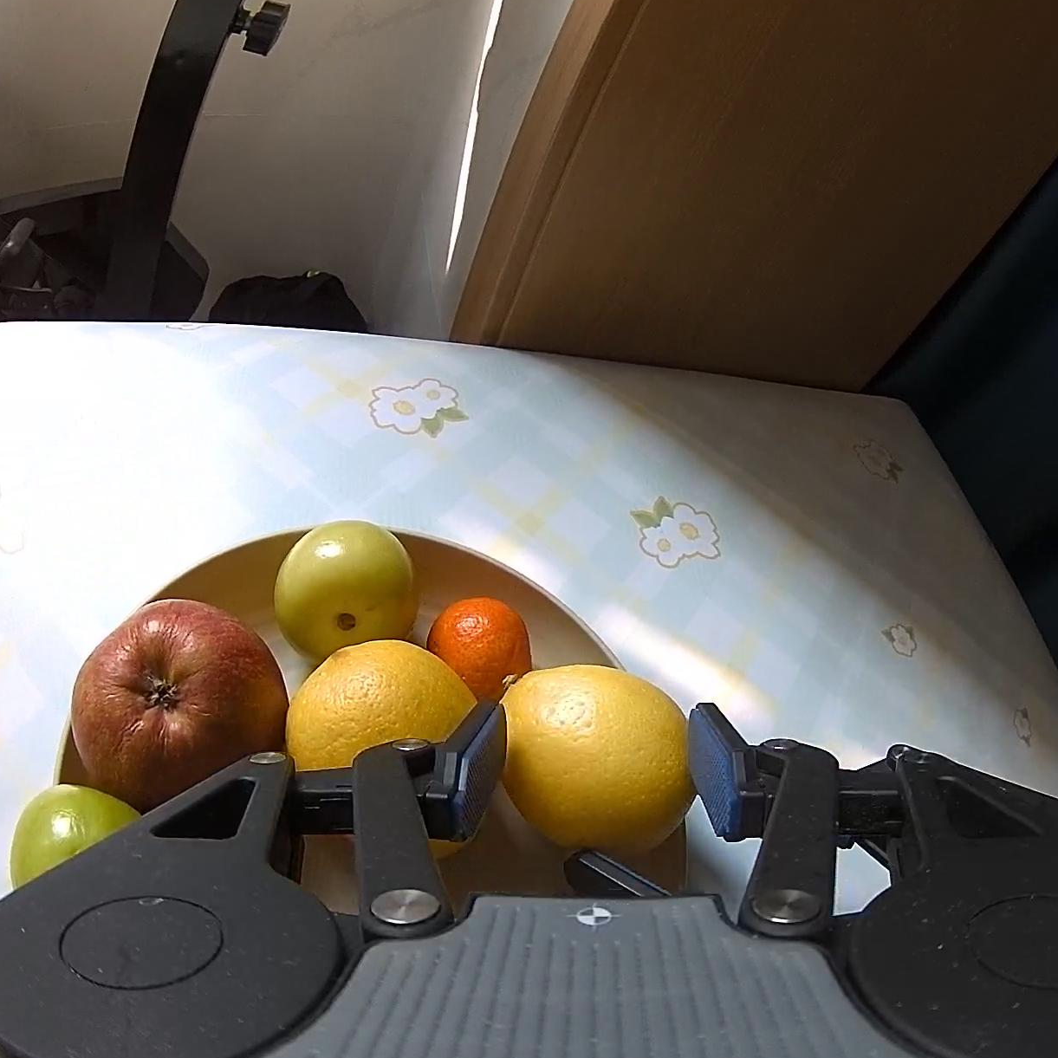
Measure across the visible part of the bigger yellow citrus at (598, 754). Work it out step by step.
Actual span: about 4.5 cm
Edge pixels: (598, 665), (598, 849)
Span in the image = 849 - 665 = 184 px
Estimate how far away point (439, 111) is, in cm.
56.1
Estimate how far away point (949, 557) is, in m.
0.389
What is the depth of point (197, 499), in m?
0.221
